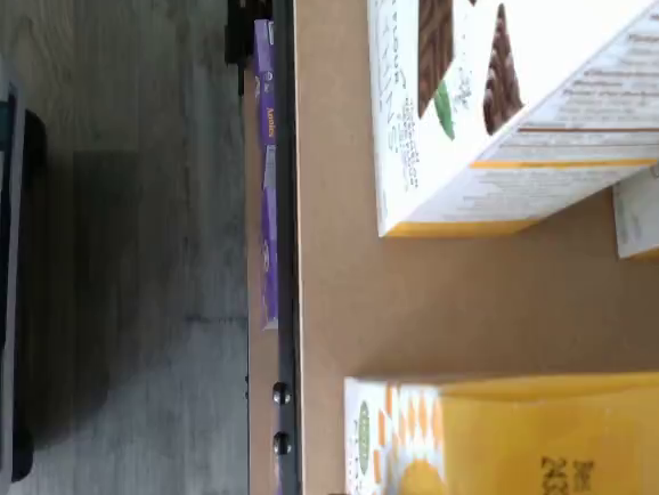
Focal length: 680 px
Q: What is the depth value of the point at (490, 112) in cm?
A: 14.2 centimetres
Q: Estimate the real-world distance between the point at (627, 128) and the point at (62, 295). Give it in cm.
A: 90.3 centimetres
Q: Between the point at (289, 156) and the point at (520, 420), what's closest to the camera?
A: The point at (520, 420)
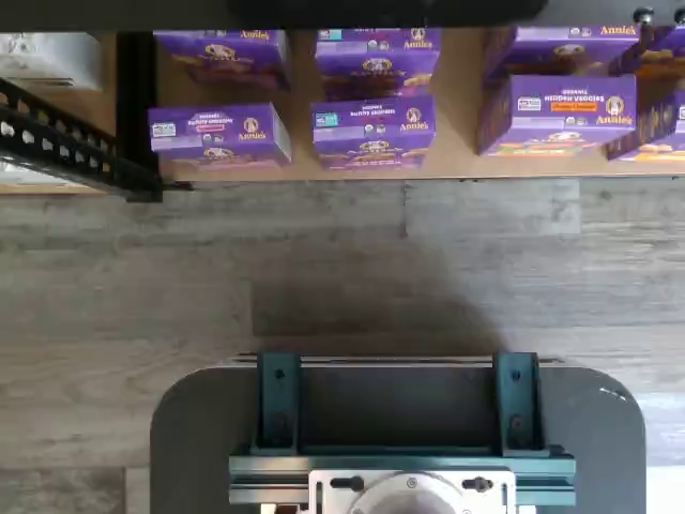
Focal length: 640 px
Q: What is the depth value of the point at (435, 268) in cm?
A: 99.8 centimetres
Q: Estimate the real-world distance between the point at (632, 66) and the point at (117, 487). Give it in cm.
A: 95.7 centimetres
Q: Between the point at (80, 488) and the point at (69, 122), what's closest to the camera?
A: The point at (69, 122)
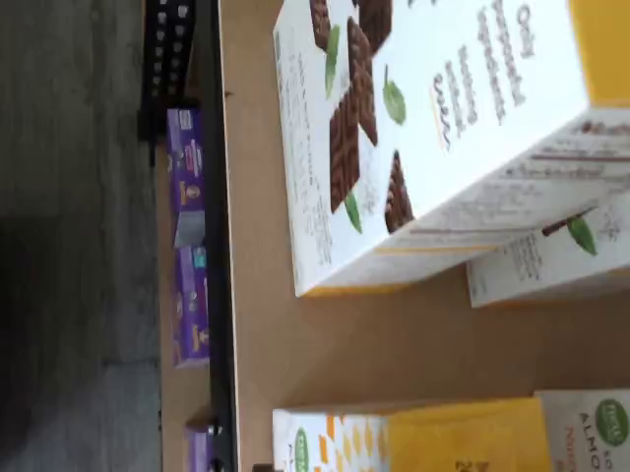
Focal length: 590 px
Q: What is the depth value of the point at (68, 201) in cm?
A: 97.1 centimetres
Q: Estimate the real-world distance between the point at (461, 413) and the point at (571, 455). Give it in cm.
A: 16.2 centimetres
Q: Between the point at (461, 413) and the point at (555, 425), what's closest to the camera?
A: The point at (461, 413)
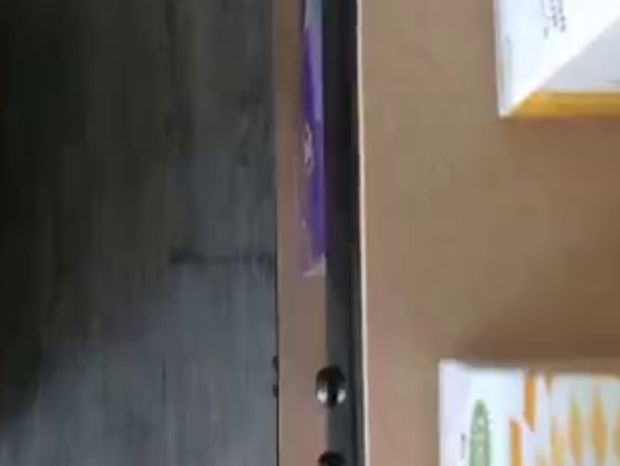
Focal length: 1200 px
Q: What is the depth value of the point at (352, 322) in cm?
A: 27.4 centimetres
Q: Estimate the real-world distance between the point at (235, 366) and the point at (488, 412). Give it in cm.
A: 79.3 centimetres
